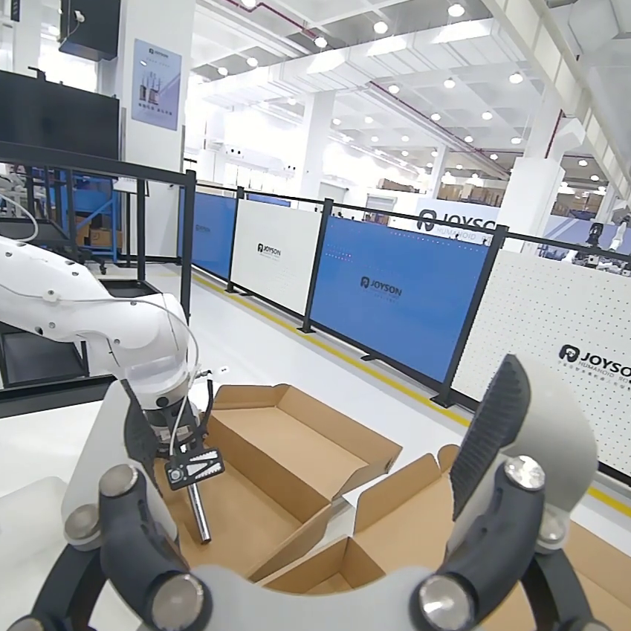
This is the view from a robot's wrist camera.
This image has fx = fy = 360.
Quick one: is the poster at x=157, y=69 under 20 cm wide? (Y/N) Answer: N.
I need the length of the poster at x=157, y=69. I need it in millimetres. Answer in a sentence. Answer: The longest measurement of the poster at x=157, y=69 is around 545 mm.
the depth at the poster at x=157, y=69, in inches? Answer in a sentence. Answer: In camera coordinates, the poster at x=157, y=69 has a depth of 98.7 in.
